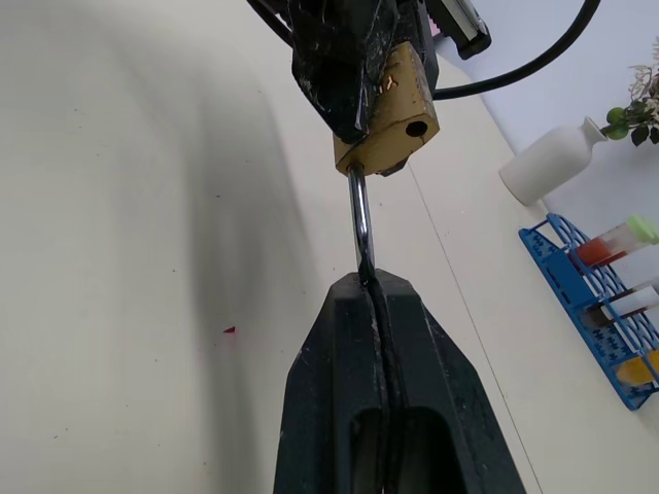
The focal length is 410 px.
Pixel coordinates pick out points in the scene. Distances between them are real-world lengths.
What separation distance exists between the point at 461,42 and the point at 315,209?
162 mm

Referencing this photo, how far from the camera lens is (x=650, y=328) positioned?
517 mm

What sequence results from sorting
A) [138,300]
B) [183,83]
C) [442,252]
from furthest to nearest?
[442,252] → [183,83] → [138,300]

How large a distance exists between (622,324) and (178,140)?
0.504m

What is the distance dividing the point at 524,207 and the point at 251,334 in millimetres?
550

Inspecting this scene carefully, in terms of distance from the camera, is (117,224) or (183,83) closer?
(117,224)

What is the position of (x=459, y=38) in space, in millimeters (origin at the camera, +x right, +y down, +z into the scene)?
(48, -74, 143)

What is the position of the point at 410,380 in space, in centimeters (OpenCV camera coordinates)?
(1.3, 2.0, 6.2)

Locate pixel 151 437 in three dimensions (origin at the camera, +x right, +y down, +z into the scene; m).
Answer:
(-0.063, 0.070, 0.147)

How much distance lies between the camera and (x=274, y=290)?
0.733 ft

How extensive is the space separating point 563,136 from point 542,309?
24.6 centimetres

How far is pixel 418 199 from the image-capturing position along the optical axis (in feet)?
1.320

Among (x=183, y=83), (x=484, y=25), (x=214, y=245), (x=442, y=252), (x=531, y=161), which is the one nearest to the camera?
(x=484, y=25)

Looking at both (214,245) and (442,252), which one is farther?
(442,252)

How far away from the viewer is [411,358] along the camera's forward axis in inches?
2.55

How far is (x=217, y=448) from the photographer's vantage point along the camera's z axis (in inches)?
6.30

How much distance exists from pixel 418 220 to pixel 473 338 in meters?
0.115

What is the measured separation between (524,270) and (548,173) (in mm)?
167

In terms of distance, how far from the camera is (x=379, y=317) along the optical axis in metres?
0.074

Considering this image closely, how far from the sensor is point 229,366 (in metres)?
0.182

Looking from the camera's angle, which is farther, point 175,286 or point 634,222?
point 634,222

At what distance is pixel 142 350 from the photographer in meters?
0.162

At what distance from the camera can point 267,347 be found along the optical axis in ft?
0.657
